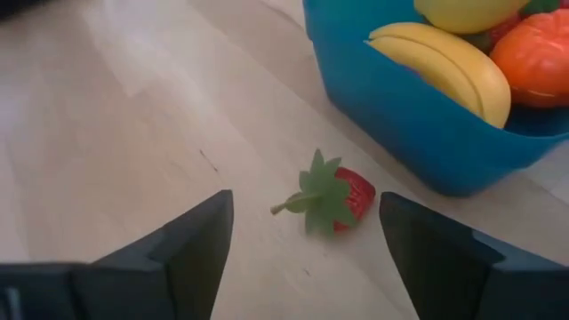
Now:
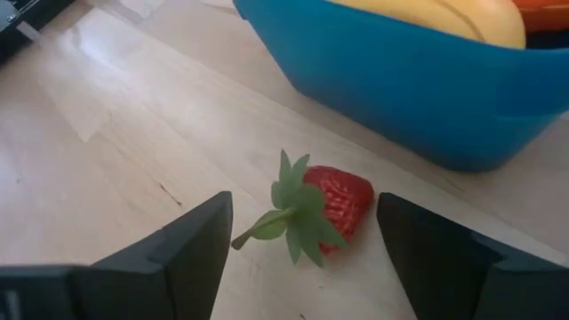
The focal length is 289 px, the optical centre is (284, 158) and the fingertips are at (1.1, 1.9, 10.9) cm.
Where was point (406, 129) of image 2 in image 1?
[410, 153]
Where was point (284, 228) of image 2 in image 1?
[307, 207]
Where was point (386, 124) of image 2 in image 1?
[396, 145]
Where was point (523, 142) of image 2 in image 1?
[490, 182]
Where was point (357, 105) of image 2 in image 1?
[379, 127]
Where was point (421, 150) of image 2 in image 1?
[417, 171]
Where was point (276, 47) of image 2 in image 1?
[329, 67]
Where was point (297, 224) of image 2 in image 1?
[318, 206]
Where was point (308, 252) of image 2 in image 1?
[321, 227]
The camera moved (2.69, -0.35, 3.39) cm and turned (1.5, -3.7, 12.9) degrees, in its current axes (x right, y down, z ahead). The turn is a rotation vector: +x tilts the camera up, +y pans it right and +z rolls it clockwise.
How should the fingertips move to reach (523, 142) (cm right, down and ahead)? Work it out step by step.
Same point in image 1: (490, 182)
Lens distortion: small
Corrected for the turn = (490, 182) rotated by (-1.5, 3.7, -12.9) degrees = (521, 140)
Disparity in x = 521 − 523 = -2 px, too small to triangulate
Depth by eye ≈ 9.0 cm
Right of the camera = (x − centre x) × depth ÷ focal length = (523 − 284) × 9.0 ÷ 289 = 7.4 cm
Down from the camera = (y − centre y) × depth ÷ focal length = (142 − 158) × 9.0 ÷ 289 = -0.5 cm
From the fingertips = (right, down, depth) − fingertips = (7.4, -0.5, 9.0) − (1.1, 1.9, 10.9) = (6.3, -2.4, -1.9) cm
Between the fingers? no
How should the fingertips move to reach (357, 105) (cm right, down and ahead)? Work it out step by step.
Same point in image 1: (379, 127)
Lens distortion: small
Corrected for the turn = (379, 127) rotated by (-1.5, 3.7, -12.9) degrees = (391, 111)
Disparity in x = 391 − 357 = 34 px
Pixels from centre = 391 − 284 = 107 px
Depth = (focal length × move right − pixels from centre × move ahead) ÷ disparity = (289 × 2.69 − 107 × 3.39) ÷ 34 = (777.41 − 362.73) ÷ 34 = 414.68 ÷ 34 = 12.2 cm
Right of the camera = (x − centre x) × depth ÷ focal length = (357 − 284) × 12.2 ÷ 289 = 3.1 cm
Down from the camera = (y − centre y) × depth ÷ focal length = (105 − 158) × 12.2 ÷ 289 = -2.2 cm
From the fingertips = (right, down, depth) − fingertips = (3.1, -2.2, 12.2) − (1.1, 1.9, 10.9) = (2.0, -4.1, 1.3) cm
Between the fingers? no
